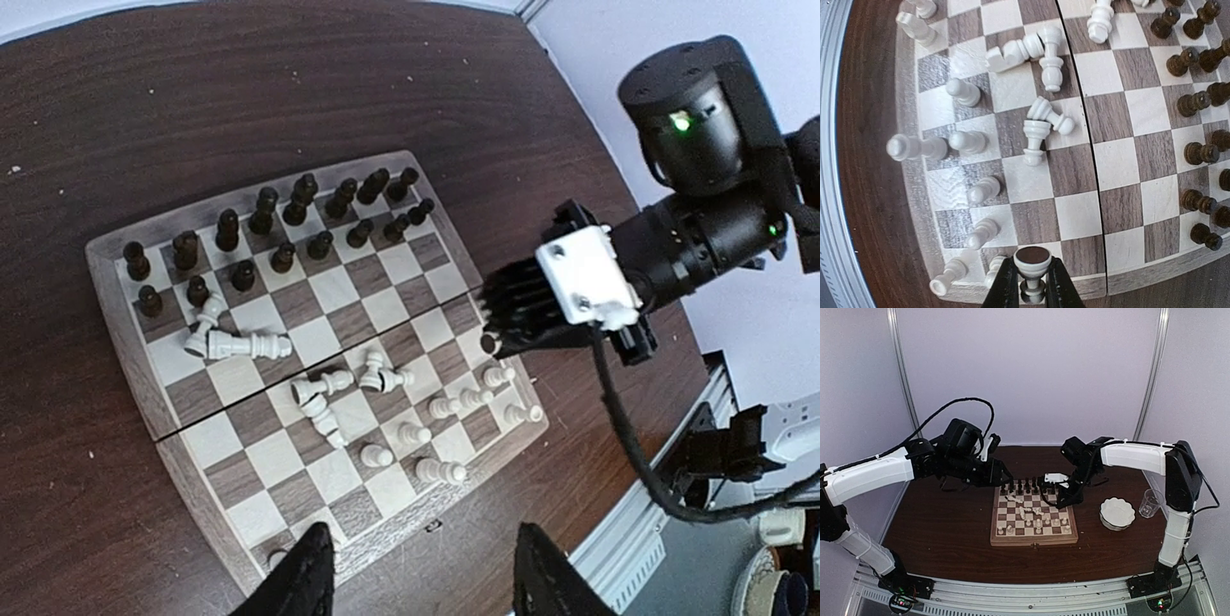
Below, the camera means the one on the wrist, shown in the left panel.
**left or right to line up w/ the whole board at (x=129, y=321)?
(1) left (2) right**
(1) left

**Approach-axis distance from fingertips to the whole board at (x=129, y=321), please.
(1) 31.3 centimeters (2) 14.9 centimeters (3) 7.1 centimeters (4) 3.4 centimeters**
(2) 14.9 centimeters

